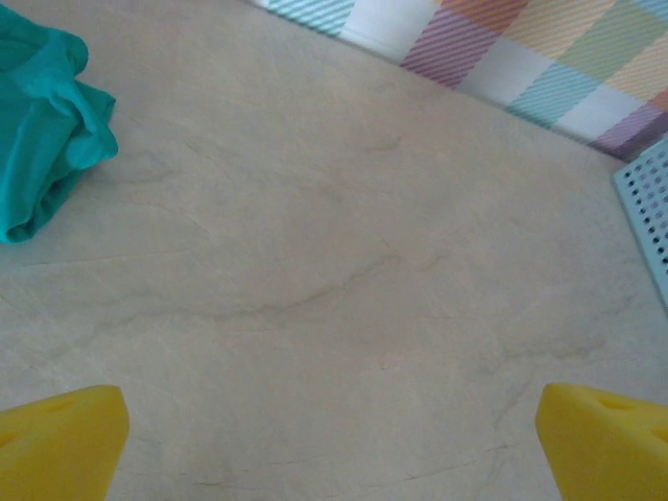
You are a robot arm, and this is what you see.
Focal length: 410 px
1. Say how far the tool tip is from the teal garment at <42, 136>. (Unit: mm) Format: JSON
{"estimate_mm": 255}
